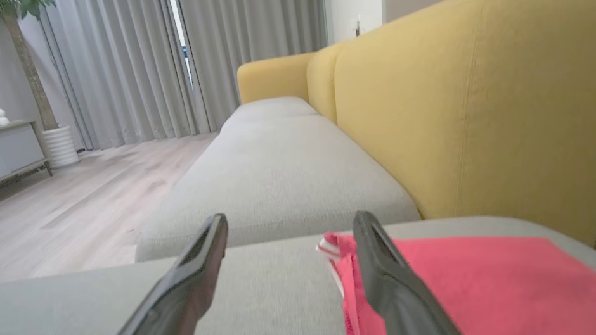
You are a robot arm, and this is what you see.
[request] Along the viewing direction, how far away is the spot at pixel <448, 331> (metres)? Digits only.
[reply] 0.06
[request] Is the spot at pixel <112, 102> less than 5.6 m out from the lens?
[reply] Yes
[request] How far does the spot at pixel <292, 93> lie from the point of view of this shot (metres)? Digits only.
[reply] 2.72
[request] distance camera the spot at pixel <38, 183>
Give it in metres. Digits only.
[reply] 2.43
[request] Find the real distance, not the image one, between the spot at pixel <203, 176> and the spot at pixel <117, 135>. Give it in metres. Digits only.
[reply] 3.41
[request] how far away is the spot at pixel <120, 87> from the camera in this shot
Give it in metres. Digits only.
[reply] 3.47
[request] What depth does the camera see the spot at pixel <203, 176> at (metres)? Digits only.
[reply] 0.78
[request] Estimate the distance between the camera and the spot at pixel <117, 135>. Give it in metres. Digits only.
[reply] 3.60
